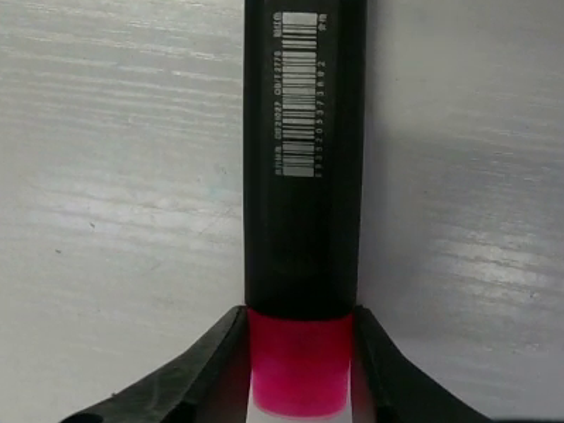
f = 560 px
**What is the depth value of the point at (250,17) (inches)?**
Looks like 4.5 in.

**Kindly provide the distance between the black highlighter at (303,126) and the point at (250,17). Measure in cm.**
2.4 cm or so.

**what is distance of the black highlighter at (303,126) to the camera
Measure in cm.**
Estimated at 11.8 cm.

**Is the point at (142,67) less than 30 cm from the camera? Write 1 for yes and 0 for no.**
1

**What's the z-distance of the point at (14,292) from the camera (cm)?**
It's roughly 15.8 cm from the lens.

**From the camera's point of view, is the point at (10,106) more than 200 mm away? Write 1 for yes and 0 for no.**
0

